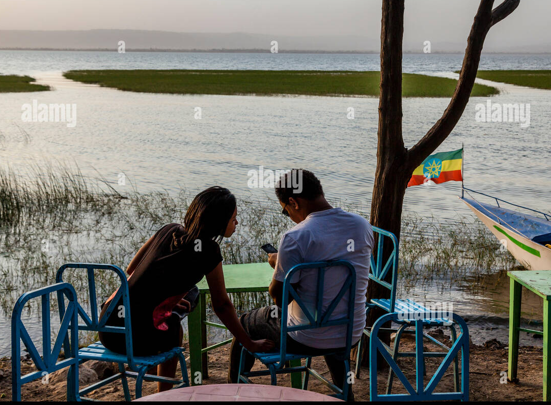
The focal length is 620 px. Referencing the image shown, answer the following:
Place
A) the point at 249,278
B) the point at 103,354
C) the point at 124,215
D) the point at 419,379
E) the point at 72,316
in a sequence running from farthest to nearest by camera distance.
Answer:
the point at 124,215 > the point at 249,278 > the point at 103,354 > the point at 72,316 > the point at 419,379

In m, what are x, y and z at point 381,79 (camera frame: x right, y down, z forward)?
(0.78, -0.91, 4.58)

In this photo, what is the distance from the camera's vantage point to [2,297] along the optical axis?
277 inches

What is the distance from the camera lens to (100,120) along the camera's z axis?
28515mm

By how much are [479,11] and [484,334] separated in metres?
3.26

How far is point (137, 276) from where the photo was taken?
329 cm

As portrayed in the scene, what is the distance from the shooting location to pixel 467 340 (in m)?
2.30

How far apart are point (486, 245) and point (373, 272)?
17.4 feet

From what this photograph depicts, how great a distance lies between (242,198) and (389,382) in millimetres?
9019

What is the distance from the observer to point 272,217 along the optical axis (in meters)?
10.7

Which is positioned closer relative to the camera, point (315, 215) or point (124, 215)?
point (315, 215)

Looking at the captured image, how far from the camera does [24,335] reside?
8.08 feet

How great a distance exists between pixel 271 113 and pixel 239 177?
16.5 m

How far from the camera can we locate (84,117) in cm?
2945

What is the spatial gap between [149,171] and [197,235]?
13.8 metres

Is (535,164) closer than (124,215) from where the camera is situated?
No

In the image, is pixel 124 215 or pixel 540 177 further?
pixel 540 177

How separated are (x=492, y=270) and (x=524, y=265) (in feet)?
1.46

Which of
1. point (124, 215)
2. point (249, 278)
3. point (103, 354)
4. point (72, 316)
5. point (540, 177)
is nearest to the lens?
point (72, 316)

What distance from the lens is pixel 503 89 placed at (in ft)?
147

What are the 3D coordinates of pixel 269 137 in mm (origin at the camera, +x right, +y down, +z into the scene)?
(-223, -2470, 23613)

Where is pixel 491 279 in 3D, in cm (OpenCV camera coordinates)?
(282, 100, 811)

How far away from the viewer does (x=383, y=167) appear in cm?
470
